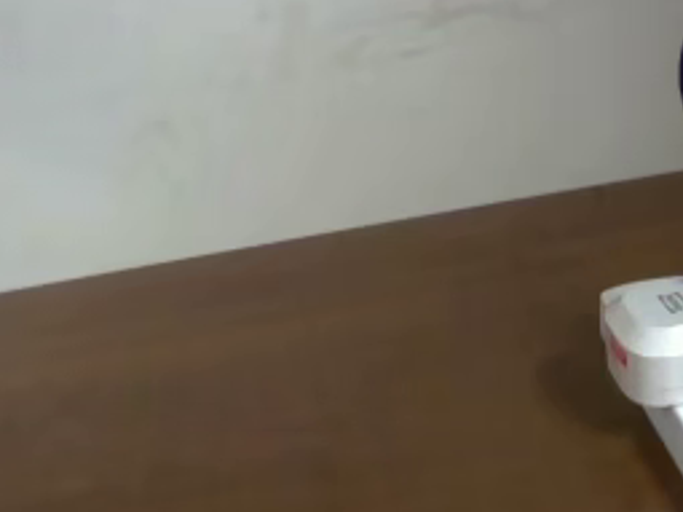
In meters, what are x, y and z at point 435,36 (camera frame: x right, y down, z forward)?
(0.059, -0.141, 0.589)

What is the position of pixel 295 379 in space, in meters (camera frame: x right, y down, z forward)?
(-0.025, 0.067, 0.464)

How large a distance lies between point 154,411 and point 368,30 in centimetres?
28.6

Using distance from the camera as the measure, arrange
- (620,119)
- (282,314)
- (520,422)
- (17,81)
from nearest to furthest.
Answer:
(520,422)
(282,314)
(17,81)
(620,119)

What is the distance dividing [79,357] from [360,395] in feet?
0.632

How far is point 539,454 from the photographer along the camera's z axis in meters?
0.379

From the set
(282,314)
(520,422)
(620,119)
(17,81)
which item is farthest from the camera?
(620,119)

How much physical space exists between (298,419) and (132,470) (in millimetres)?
86

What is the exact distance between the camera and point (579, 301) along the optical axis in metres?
0.493

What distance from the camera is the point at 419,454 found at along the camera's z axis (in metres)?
0.391

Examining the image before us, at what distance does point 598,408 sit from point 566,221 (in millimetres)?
214

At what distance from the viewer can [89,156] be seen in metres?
0.603

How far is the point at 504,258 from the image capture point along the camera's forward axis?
55.7 cm

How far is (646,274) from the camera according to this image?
1.673 feet

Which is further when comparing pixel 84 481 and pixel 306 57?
pixel 306 57

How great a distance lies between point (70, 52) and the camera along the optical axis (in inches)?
22.58

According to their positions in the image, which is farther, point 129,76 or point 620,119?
point 620,119

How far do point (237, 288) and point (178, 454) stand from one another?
7.02 inches

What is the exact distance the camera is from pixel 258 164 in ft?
2.015

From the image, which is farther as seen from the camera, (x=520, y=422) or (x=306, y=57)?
(x=306, y=57)

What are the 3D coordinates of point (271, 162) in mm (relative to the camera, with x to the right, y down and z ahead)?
(-50, -64, 614)

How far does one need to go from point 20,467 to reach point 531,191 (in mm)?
397

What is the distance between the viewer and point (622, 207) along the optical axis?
1.956ft
